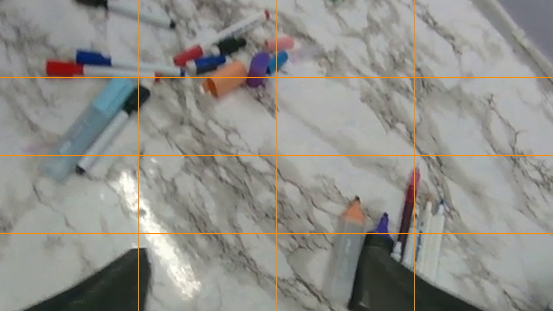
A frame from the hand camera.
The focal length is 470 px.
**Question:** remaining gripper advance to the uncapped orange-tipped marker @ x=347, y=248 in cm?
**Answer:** 15.5 centimetres

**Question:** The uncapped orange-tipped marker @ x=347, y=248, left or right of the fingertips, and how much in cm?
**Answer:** right by 7.2 centimetres

